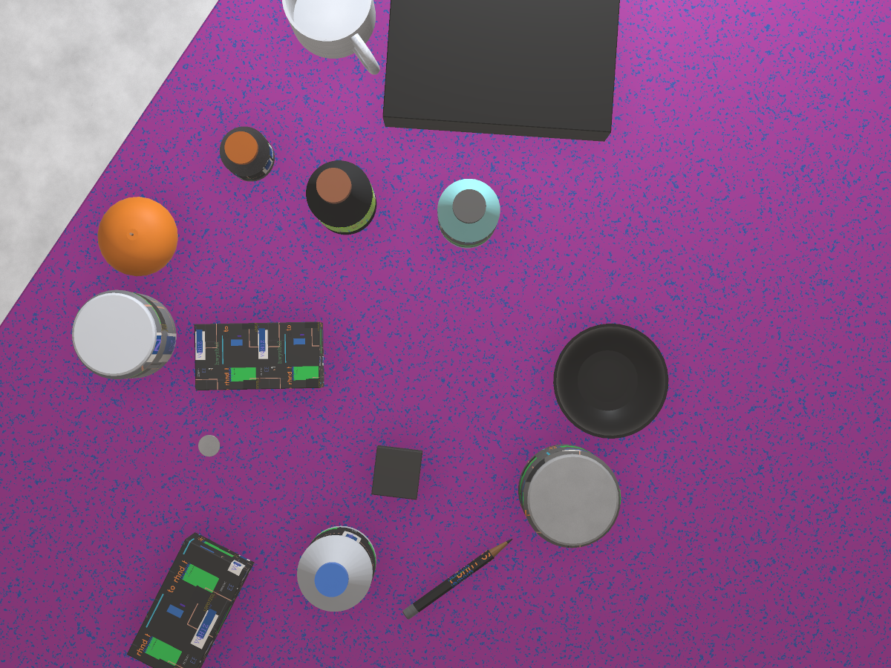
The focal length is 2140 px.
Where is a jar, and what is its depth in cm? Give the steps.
Position in the image: (569, 496)
Edges: (526, 516), (612, 473)
Size in the image = √((612 − 526)² + (516 − 473)²) = 96 px
Physical size ≈ 8.7 cm
Distance = focal length × physical size ÷ size in the image = 2140 × 8.7 ÷ 96 = 193.9 cm
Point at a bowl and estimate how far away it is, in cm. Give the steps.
Position in the image: (610, 381)
Edges: (610, 323), (610, 438)
Size in the image = 438 − 323 = 115 px
Physical size ≈ 10.9 cm
Distance = focal length × physical size ÷ size in the image = 2140 × 10.9 ÷ 115 = 202.8 cm
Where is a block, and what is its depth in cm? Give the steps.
Position in the image: (396, 472)
Edges: (394, 497), (399, 447)
Size in the image = √((399 − 394)² + (497 − 447)²) = 50 px
Physical size ≈ 4.8 cm
Distance = focal length × physical size ÷ size in the image = 2140 × 4.8 ÷ 50 = 205.4 cm
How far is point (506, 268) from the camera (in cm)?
208.1
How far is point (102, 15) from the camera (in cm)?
278.5
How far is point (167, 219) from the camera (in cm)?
203.0
